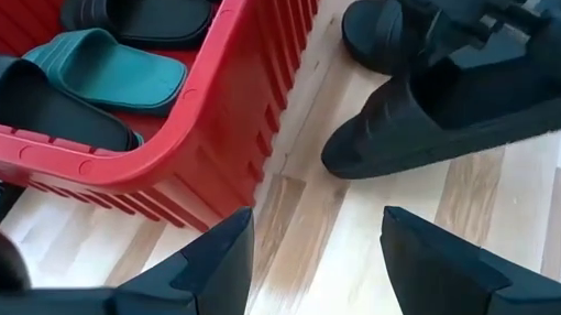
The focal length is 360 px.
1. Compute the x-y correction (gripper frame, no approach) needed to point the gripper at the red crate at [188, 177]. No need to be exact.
Left: 0.08 m and down: 0.04 m
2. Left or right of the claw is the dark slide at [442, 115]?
Right
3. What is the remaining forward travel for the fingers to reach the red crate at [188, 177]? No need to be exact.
0.14 m
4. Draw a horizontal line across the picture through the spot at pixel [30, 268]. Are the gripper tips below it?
No
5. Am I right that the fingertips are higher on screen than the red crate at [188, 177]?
No
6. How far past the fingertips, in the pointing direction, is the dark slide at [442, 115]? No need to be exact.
0.17 m
